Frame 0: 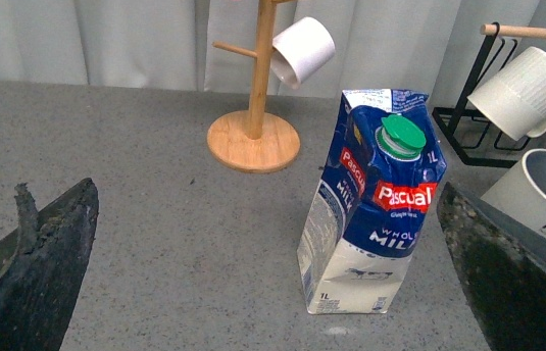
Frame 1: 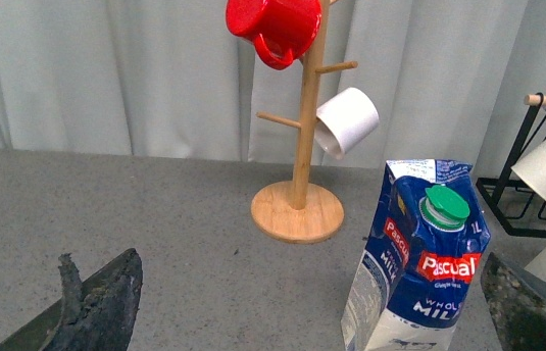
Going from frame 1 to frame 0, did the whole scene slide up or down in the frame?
up
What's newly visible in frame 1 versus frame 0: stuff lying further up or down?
up
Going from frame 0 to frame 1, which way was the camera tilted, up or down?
up
